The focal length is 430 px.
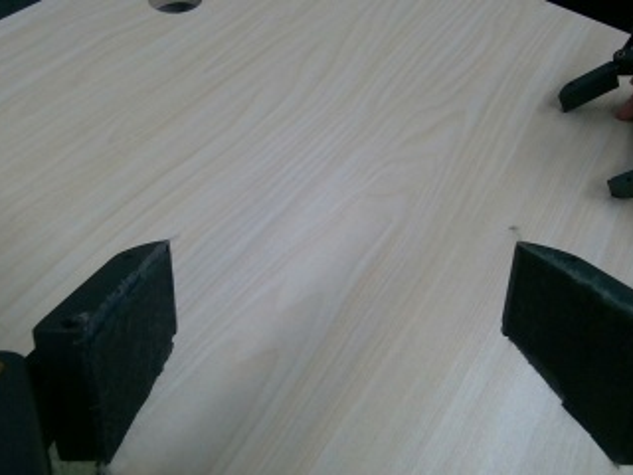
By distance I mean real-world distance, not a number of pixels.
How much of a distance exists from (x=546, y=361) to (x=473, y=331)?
6.61 inches

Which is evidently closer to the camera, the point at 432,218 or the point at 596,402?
the point at 596,402

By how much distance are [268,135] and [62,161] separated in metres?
0.140

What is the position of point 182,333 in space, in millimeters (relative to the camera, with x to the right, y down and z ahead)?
(-72, 52, 229)

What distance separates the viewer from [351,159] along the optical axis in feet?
1.003

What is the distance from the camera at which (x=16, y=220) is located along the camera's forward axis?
0.836 feet

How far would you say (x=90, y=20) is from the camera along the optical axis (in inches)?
14.28

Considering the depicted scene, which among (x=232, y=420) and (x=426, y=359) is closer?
(x=232, y=420)

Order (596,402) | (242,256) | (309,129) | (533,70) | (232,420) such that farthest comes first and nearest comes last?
(533,70) → (309,129) → (242,256) → (232,420) → (596,402)

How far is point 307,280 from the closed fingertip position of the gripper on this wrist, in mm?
140

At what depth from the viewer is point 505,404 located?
0.225 m

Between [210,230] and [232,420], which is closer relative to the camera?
[232,420]

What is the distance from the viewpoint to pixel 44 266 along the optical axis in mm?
241

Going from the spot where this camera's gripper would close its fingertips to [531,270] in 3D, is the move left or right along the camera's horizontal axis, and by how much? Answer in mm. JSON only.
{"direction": "right", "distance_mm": 38}

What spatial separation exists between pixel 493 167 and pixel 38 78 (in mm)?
348

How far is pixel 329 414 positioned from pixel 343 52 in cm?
29.3

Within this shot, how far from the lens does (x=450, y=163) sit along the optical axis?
0.312 meters

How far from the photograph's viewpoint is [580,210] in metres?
0.299

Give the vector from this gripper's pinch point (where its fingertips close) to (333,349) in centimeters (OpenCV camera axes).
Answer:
(0.3, 5.3, 11.8)

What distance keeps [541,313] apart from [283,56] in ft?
1.077

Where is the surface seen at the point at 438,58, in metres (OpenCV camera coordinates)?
(0.106, -0.156, 0.377)

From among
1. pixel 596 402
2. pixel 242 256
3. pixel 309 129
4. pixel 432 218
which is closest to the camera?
pixel 596 402

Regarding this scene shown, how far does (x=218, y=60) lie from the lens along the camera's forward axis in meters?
0.350

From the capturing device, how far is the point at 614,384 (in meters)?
0.071

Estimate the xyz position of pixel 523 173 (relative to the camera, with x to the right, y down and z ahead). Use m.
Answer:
(0.149, -0.046, 0.313)

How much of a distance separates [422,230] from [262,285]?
109 millimetres

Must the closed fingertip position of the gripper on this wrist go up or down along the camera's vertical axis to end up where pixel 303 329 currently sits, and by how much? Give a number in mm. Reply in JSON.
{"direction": "down", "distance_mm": 43}
